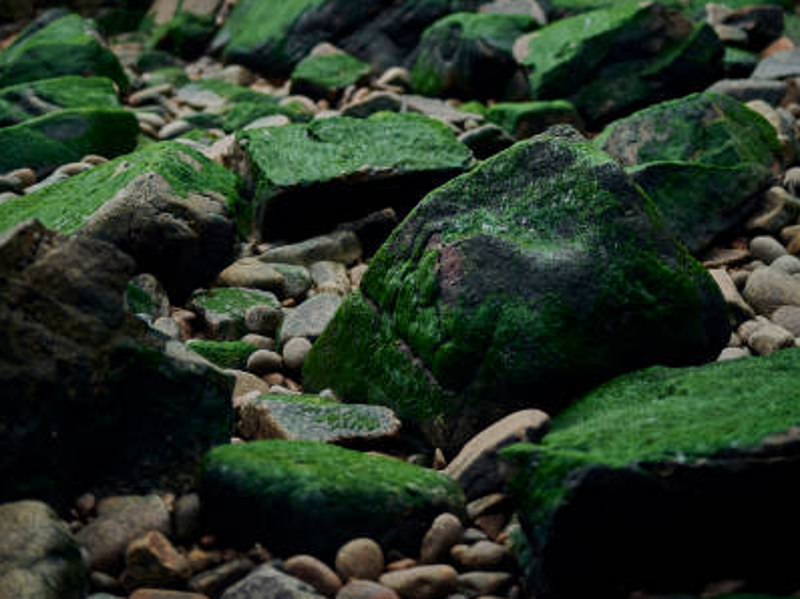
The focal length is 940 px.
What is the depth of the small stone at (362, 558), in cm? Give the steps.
Edges: (334, 562), (385, 562)
Actual span ≈ 11.6 cm
Span in pixels = 385 − 334 = 51 px
Depth = focal length × actual span ÷ span in pixels = 940 × 11.6 ÷ 51 = 213.8 cm
